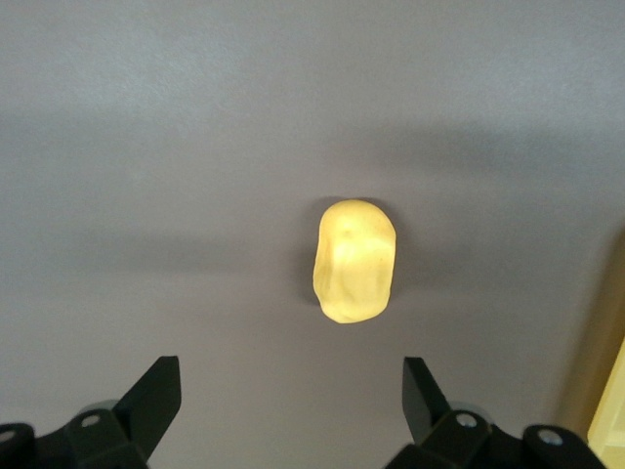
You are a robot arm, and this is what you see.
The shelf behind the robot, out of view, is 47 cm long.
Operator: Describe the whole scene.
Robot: A smooth, yellow, potato-like object lies alone near the middle of a plain grey surface. Two black gripper fingers reach in from the bottom corners, and part of something yellow shows at the lower right edge.
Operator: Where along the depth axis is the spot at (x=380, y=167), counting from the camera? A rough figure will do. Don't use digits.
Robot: Twenty-six centimetres
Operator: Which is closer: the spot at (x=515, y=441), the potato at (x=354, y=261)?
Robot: The spot at (x=515, y=441)
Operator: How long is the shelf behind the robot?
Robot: 47 cm
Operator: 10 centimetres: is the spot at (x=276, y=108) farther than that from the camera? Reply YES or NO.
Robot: YES
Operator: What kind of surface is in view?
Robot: It is a plain, smooth grey surface with soft shadows on it.
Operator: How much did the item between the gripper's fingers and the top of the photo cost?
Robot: The photo can't show its price.
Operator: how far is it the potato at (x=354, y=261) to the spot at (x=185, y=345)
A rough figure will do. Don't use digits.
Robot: Seventeen centimetres
